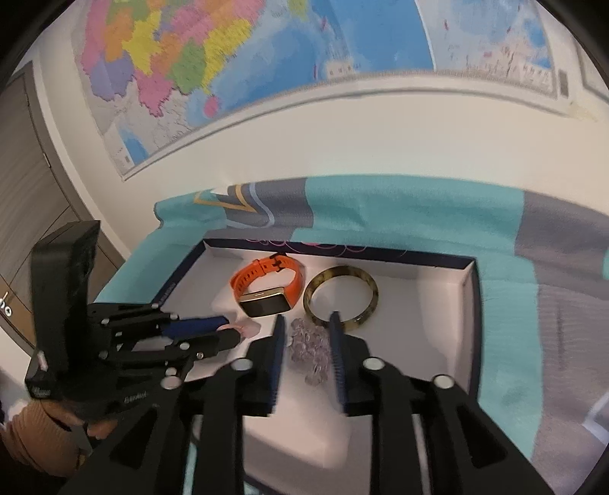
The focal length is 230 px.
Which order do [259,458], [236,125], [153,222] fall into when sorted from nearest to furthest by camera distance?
1. [259,458]
2. [236,125]
3. [153,222]

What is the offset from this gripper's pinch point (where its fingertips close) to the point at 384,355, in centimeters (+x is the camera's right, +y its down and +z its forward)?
(5.3, 2.7, 1.8)

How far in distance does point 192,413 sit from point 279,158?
28.8 cm

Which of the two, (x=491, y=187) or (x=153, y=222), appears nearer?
(x=491, y=187)

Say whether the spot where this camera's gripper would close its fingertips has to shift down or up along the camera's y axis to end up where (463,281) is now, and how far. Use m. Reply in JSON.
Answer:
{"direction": "up", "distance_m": 0.022}

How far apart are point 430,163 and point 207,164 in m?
0.330

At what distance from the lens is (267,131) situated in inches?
10.05

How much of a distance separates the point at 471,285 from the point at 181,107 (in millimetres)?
428

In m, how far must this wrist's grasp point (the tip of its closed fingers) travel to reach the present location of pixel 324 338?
0.043

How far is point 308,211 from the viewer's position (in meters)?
0.295

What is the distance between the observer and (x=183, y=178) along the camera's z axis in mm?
395

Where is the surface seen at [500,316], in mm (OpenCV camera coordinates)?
(150, 40, 130)

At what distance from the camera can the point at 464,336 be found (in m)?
0.131

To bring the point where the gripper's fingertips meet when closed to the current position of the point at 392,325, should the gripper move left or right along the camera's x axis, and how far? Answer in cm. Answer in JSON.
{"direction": "right", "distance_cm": 6.3}

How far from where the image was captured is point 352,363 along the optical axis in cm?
8.4

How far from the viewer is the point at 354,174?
25.1 centimetres

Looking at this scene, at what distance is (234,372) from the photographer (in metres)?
0.073

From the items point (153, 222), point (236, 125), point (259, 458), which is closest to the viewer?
point (259, 458)

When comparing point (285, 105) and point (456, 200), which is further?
point (285, 105)

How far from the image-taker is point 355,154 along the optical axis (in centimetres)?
23.3

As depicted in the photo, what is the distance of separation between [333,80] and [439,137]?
119 mm

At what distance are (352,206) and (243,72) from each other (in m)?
0.212

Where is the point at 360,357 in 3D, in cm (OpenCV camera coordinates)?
(2.2, 3.8, 8.7)

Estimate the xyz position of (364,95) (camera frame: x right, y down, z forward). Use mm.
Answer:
(57, -164, 180)

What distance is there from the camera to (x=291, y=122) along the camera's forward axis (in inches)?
9.25

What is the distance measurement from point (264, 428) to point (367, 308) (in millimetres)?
117

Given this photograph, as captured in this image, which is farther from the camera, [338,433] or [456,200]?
[456,200]
